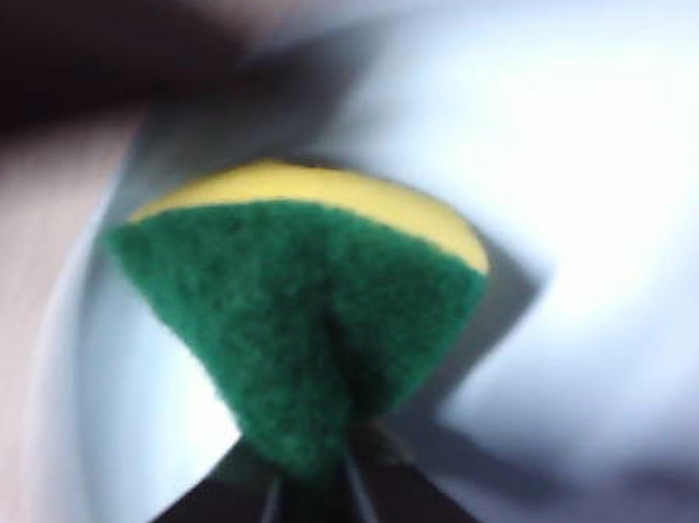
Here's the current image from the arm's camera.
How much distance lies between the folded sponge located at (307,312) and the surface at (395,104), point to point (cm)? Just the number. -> 6.7
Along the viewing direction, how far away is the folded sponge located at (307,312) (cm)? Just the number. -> 10.9
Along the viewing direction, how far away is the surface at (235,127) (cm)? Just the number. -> 17.1
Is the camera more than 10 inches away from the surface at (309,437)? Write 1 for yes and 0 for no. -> 0
